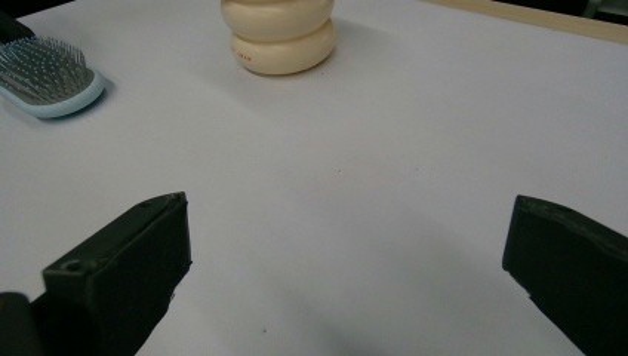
Which of the two, the point at (34, 116) or the point at (542, 294), is further from the camera?
the point at (34, 116)
Camera-to-point at (581, 304) range?
about 7.1 cm
does the point at (553, 246) sit closer to the lens than the point at (196, 249) does
yes
